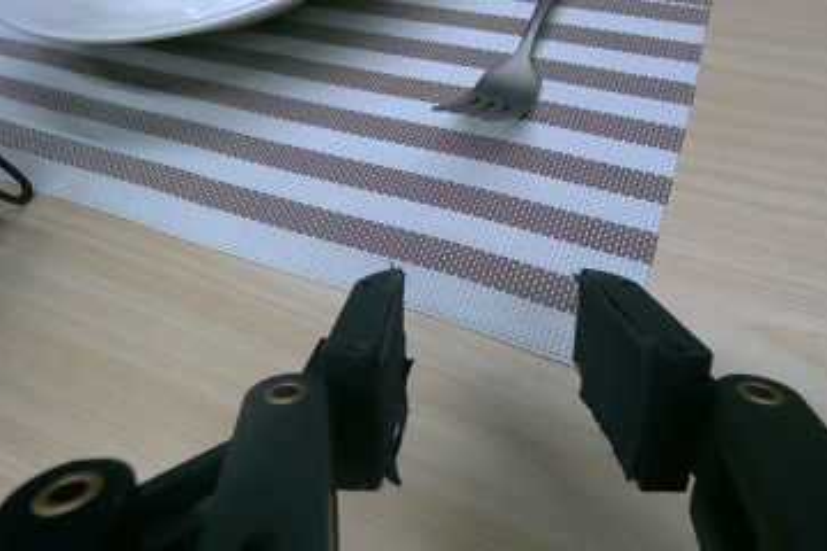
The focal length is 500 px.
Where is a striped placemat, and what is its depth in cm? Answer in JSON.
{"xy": [256, 138], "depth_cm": 19.1}
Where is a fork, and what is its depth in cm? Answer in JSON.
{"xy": [499, 99], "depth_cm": 18.0}
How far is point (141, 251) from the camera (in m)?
0.170
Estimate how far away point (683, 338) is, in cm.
6.4
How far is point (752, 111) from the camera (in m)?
0.171
